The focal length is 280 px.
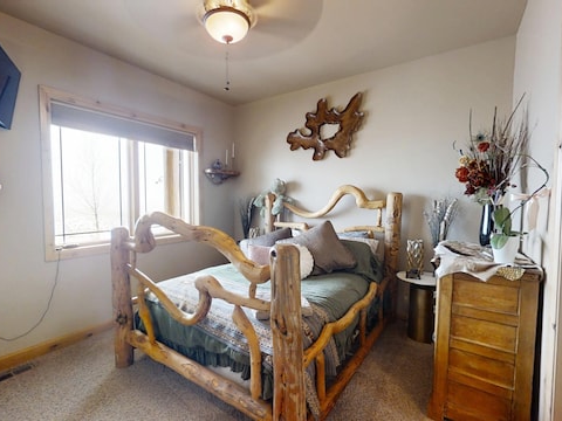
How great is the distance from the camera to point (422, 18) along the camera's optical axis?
6.85 feet

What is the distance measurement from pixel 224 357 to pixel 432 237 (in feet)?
6.87

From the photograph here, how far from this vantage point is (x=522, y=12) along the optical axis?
2034 millimetres

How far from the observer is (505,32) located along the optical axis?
2.28 meters

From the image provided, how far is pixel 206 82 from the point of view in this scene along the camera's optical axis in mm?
3124

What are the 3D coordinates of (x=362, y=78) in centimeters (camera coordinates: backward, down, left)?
(-297, -139, -85)

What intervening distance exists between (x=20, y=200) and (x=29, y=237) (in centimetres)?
30

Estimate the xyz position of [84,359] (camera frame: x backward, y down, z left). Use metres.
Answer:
(-2.09, 1.16, 1.53)

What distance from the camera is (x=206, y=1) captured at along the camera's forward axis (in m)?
1.69

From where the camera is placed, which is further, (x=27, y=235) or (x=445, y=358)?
(x=27, y=235)

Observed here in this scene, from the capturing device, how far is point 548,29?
1.47 metres

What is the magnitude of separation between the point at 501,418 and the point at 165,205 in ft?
10.7

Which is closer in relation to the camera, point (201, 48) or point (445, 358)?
point (445, 358)

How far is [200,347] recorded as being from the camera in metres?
1.64

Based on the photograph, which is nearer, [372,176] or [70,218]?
[70,218]

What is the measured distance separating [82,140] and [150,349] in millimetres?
1955

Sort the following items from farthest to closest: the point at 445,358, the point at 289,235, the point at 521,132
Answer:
the point at 289,235
the point at 521,132
the point at 445,358

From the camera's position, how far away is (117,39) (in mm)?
2268

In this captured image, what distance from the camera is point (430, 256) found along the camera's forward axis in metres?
2.72

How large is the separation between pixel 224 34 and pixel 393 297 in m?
2.73

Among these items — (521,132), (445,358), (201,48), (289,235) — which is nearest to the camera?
(445,358)

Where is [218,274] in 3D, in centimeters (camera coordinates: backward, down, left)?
(-230, 53, 53)

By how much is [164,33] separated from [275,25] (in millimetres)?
901
